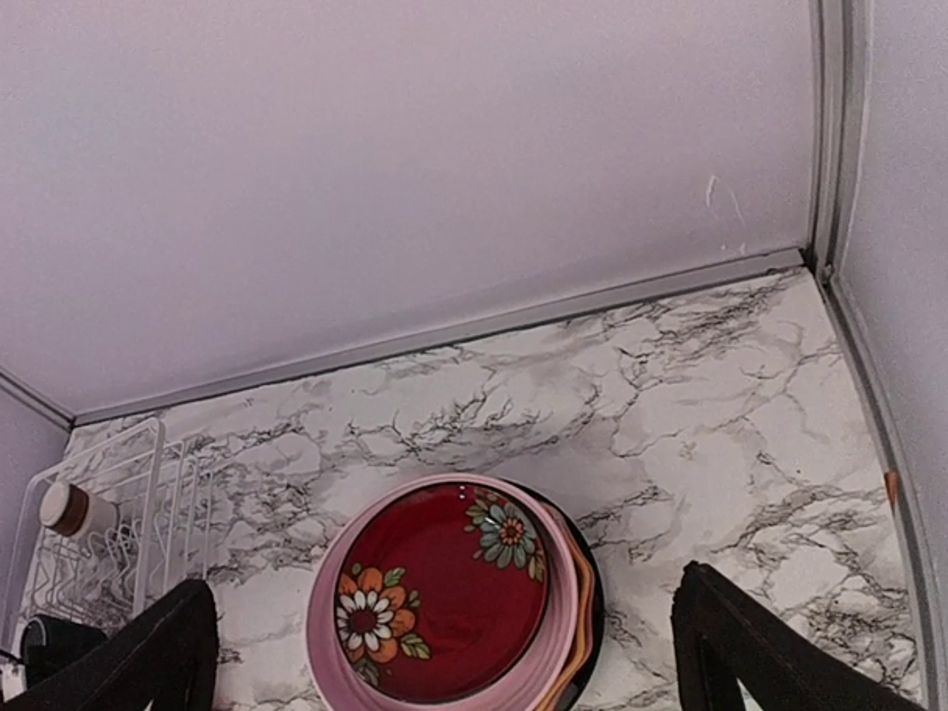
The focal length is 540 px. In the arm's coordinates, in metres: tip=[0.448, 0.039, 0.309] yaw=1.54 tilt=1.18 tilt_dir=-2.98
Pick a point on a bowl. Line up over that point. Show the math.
Bowl: pixel (519, 689)
Going straight down, the gripper lands at: (619, 667)
Offset right in the picture ≈ -0.050 m
Offset up in the picture ≈ -0.011 m
Picture right, in the arm's axes = (cos(yaw), sin(yaw)) = (cos(1.54), sin(1.54)) = (0.031, 1.000)
Picture up, in the arm's axes = (-sin(yaw), cos(yaw)) = (-1.000, 0.031)
Move = offset right × picture right + offset up × picture up = -0.050 × (0.031, 1.000) + (-0.011) × (-1.000, 0.031) = (0.009, -0.050) m
New position = tip + move = (0.448, 0.039) + (0.009, -0.050) = (0.457, -0.011) m
Length of the move = √(0.009² + (-0.050)²) = 0.051 m
Lined up already (within 0.02 m)? 0.051 ≥ 0.02, so no
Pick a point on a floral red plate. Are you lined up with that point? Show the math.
Floral red plate: pixel (440, 591)
Going straight down, the gripper lands at: (619, 667)
Offset right in the picture ≈ -0.108 m
Offset up in the picture ≈ 0.062 m
Picture right, in the arm's axes = (cos(yaw), sin(yaw)) = (cos(1.54), sin(1.54)) = (0.031, 1.000)
Picture up, in the arm's axes = (-sin(yaw), cos(yaw)) = (-1.000, 0.031)
Move = offset right × picture right + offset up × picture up = -0.108 × (0.031, 1.000) + 0.062 × (-1.000, 0.031) = (-0.065, -0.106) m
New position = tip + move = (0.448, 0.039) + (-0.065, -0.106) = (0.383, -0.067) m
Length of the move = √((-0.065)² + (-0.106)²) = 0.124 m
Lined up (within 0.02 m)? 0.124 ≥ 0.02, so no
